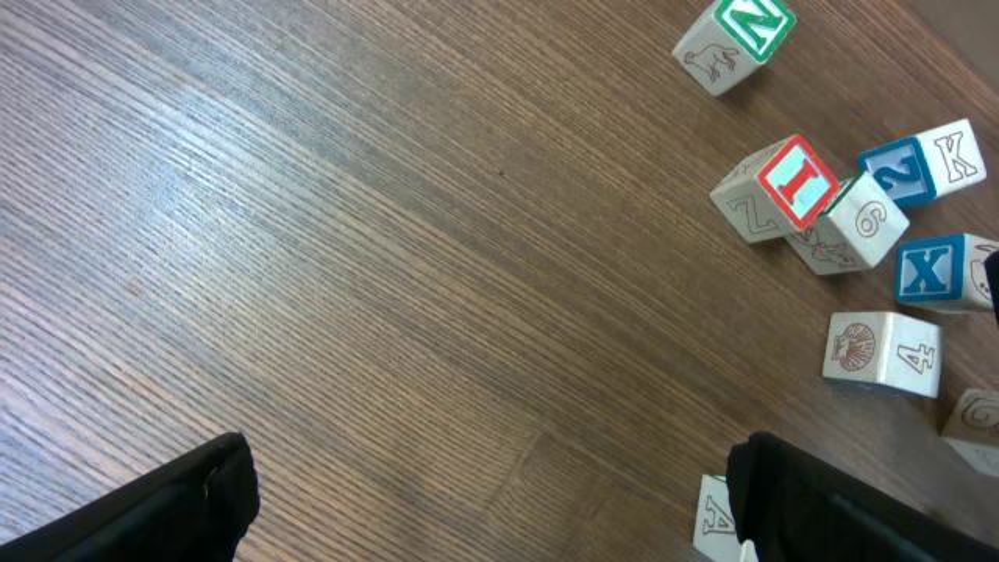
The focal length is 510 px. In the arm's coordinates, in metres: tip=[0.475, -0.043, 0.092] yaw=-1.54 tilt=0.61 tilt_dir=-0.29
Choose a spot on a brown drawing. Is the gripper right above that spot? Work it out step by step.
Brown drawing: at (854, 344)
Spot straight below the gripper: (439, 400)
Error right in the image ≈ 0.177 m
Error up in the image ≈ 0.024 m
Image right, in the arm's axes = (cos(yaw), sin(yaw)) = (cos(-1.54), sin(-1.54)) = (0.031, -1.000)
Image up, in the arm's axes = (-sin(yaw), cos(yaw)) = (1.000, 0.031)
Move = error right × image right + error up × image up = 0.177 × (0.031, -1.000) + 0.024 × (1.000, 0.031) = (0.029, -0.176) m
Goal = tip + move = (0.475, -0.043) + (0.029, -0.176) = (0.504, -0.219) m
Length of the move = √(0.029² + (-0.176)²) = 0.178 m
Lined up (within 0.02 m)? 0.178 ≥ 0.02, so no
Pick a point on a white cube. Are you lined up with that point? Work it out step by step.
White cube: at (970, 434)
Spot straight below the gripper: (439, 400)
Error right in the image ≈ 0.245 m
Error up in the image ≈ -0.018 m
Image right, in the arm's axes = (cos(yaw), sin(yaw)) = (cos(-1.54), sin(-1.54)) = (0.031, -1.000)
Image up, in the arm's axes = (-sin(yaw), cos(yaw)) = (1.000, 0.031)
Move = error right × image right + error up × image up = 0.245 × (0.031, -1.000) + (-0.018) × (1.000, 0.031) = (-0.010, -0.246) m
Goal = tip + move = (0.475, -0.043) + (-0.010, -0.246) = (0.465, -0.289) m
Length of the move = √((-0.010)² + (-0.246)²) = 0.246 m
Lined up (within 0.02 m)? 0.246 ≥ 0.02, so no
